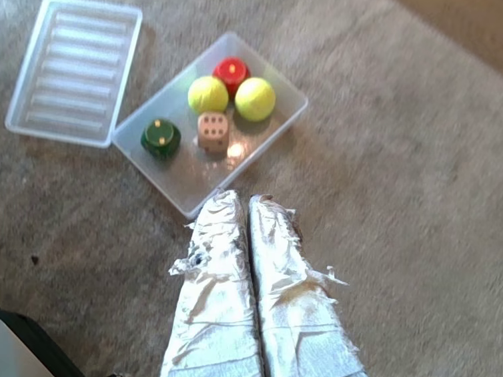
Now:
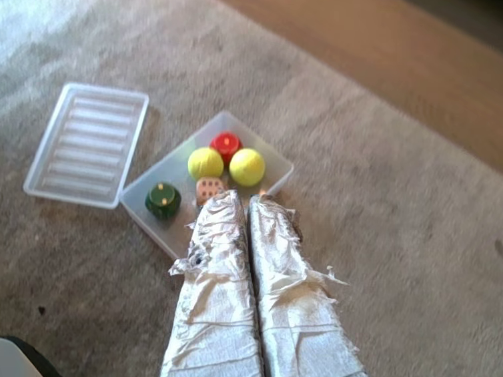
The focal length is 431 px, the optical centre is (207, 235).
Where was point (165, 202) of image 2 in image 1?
[163, 142]
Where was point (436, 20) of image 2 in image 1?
out of view
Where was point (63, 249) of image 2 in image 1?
[54, 193]
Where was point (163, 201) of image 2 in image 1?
[160, 140]
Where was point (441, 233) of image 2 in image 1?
[467, 175]
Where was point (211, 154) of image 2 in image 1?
[214, 85]
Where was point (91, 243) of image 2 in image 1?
[84, 186]
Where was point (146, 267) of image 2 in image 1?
[144, 213]
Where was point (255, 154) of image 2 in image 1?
[264, 84]
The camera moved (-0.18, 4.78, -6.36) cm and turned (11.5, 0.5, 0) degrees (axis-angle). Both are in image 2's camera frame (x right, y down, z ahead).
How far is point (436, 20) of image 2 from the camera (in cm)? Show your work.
Match in image 1: out of view, so can't triangulate
Depth ≈ 101.2 cm
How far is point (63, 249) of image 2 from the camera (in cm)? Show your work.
Match in image 1: (54, 193)
Lens distortion: small
Corrected for the turn = (54, 193) rotated by (-11.5, -0.5, 0) degrees = (50, 280)
Shift in y = 280 - 249 = 31 px
Pixels from centre = 280 - 235 = 45 px
Depth = (focal length · move down - pixels from centre · move ahead) / shift = (431 · 4.78 - 45 · (-6.36)) / 31 = (2060.18 - (-286.2)) / 31 = 2346.38 / 31 = 75.7 cm
